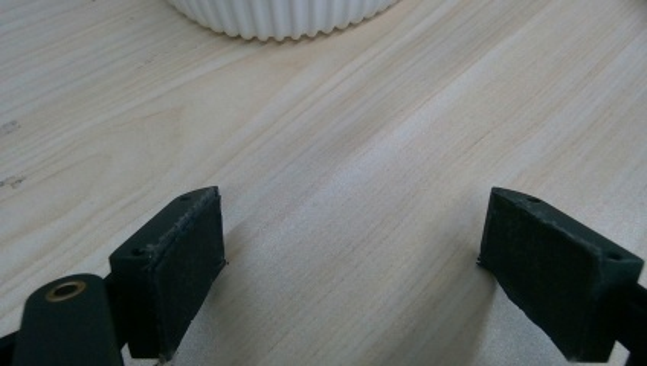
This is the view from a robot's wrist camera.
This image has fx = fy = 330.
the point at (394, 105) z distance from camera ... 14cm
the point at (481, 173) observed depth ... 12cm
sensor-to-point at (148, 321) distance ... 6cm
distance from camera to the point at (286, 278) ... 11cm
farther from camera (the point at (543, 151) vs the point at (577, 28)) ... the point at (577, 28)
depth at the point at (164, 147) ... 13cm
